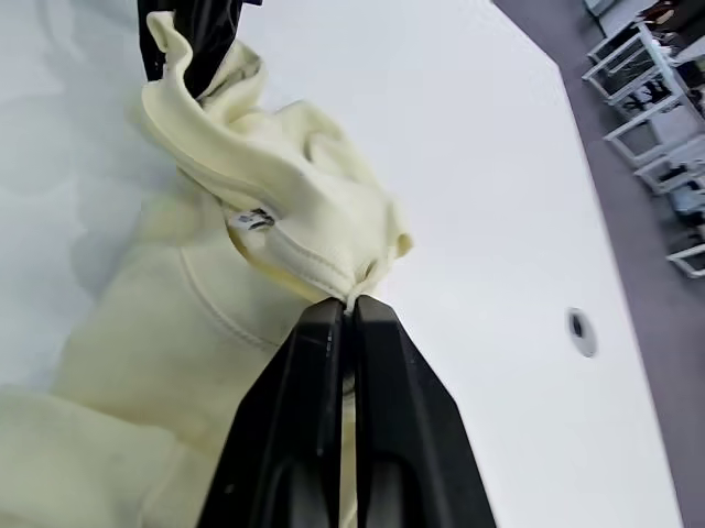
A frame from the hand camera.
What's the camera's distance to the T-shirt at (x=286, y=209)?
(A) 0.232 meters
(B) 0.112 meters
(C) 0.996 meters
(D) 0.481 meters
(B)
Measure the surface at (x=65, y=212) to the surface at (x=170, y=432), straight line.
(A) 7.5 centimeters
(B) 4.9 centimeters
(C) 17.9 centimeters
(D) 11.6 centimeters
(D)
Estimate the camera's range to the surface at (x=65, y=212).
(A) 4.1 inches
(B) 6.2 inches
(B)
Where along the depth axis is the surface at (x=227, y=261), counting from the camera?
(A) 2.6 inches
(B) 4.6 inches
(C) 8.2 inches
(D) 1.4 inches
(B)
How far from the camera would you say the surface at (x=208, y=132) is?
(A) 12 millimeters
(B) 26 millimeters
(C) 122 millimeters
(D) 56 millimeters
(C)
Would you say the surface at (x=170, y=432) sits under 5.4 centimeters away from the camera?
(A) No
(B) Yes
(A)
